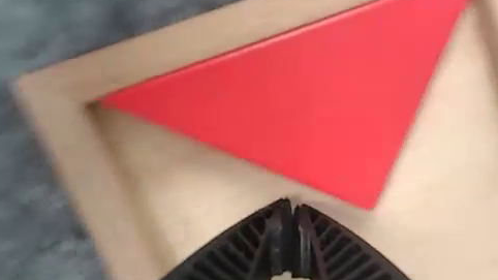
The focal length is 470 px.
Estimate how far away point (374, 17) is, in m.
0.123
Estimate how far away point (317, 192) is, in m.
0.132
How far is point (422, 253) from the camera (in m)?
0.141
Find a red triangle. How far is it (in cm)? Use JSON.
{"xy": [307, 111], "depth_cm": 12.3}
